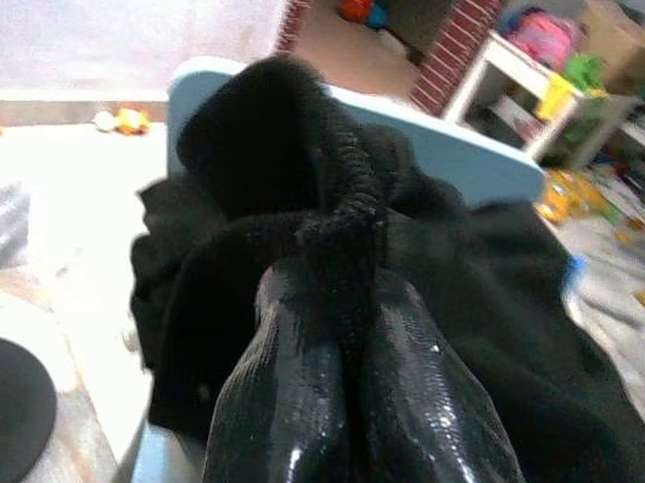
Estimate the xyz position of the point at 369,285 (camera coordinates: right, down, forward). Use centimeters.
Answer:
(0.6, 0.6, 6.9)

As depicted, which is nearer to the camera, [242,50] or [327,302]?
[327,302]

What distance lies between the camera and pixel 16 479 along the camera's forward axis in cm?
65.6

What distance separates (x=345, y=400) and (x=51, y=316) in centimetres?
93.6

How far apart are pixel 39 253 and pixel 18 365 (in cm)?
24.9

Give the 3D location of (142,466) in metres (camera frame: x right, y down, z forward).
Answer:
(-0.187, 0.234, 0.495)

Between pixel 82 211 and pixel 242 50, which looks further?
pixel 242 50

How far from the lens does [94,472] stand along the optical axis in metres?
0.712

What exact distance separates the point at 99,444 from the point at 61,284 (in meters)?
0.318

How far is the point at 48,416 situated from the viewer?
0.726 meters

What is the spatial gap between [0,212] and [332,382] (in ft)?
3.643

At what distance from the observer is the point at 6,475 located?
0.653 meters

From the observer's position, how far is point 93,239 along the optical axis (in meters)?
0.992

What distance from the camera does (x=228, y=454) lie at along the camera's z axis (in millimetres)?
56

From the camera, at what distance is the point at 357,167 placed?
0.078 metres

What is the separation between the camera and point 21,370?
0.758 m

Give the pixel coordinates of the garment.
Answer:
(310,181)

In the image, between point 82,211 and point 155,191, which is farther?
point 82,211
